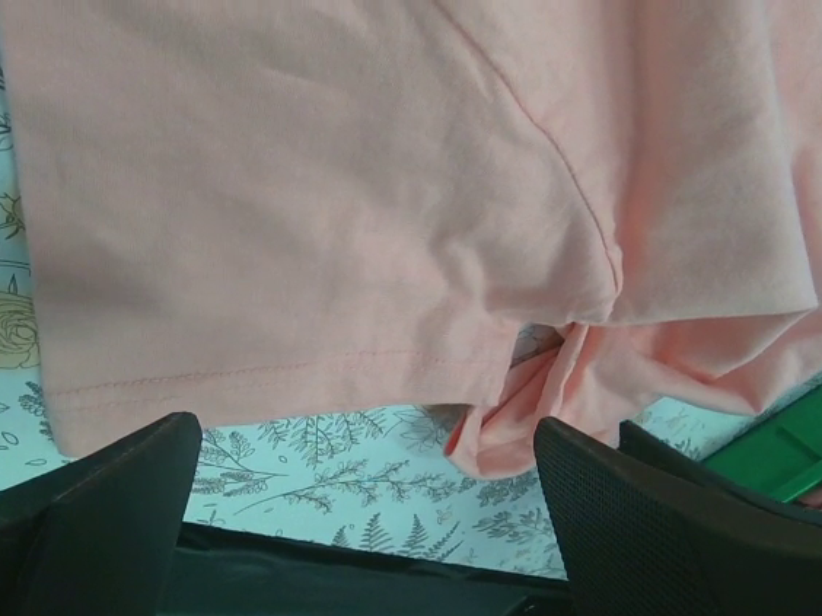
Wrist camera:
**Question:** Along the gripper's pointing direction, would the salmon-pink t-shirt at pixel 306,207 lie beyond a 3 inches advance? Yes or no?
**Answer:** no

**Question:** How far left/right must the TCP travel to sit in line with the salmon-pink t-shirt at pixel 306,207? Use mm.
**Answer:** left by 17 millimeters

